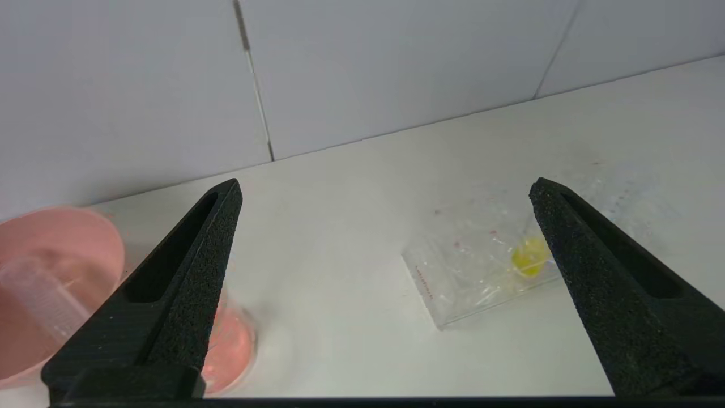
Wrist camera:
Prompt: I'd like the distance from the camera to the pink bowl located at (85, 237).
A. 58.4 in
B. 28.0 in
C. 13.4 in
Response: C. 13.4 in

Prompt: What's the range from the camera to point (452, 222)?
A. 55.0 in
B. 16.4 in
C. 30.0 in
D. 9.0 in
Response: B. 16.4 in

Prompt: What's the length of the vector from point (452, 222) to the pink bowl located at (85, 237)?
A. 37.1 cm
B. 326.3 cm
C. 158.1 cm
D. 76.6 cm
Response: A. 37.1 cm

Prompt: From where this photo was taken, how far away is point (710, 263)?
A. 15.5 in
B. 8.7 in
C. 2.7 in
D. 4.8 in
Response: A. 15.5 in

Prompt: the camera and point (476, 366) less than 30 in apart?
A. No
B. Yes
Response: B. Yes

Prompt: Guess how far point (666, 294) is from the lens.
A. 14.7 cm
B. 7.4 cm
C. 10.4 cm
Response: B. 7.4 cm

